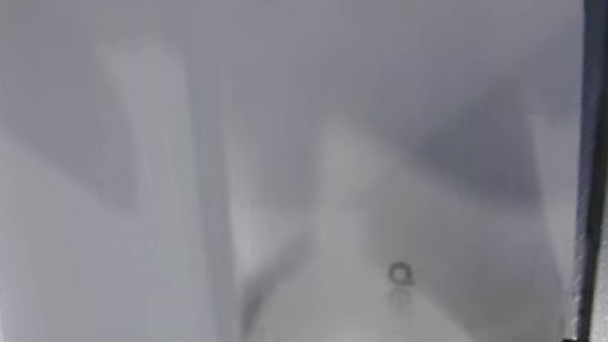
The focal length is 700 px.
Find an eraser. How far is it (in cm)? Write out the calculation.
Location: (401, 240)
Opposite edges: (234, 251), (572, 251)
Size in the image = 572 - 234 = 338 px
True size ≈ 6.4 cm
Distance from the camera = focal length × true size / size in the image = 700 × 6.4 / 338 = 13.3 cm
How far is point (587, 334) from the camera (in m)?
0.167
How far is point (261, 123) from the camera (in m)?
0.132
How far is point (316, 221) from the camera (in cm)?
13.4
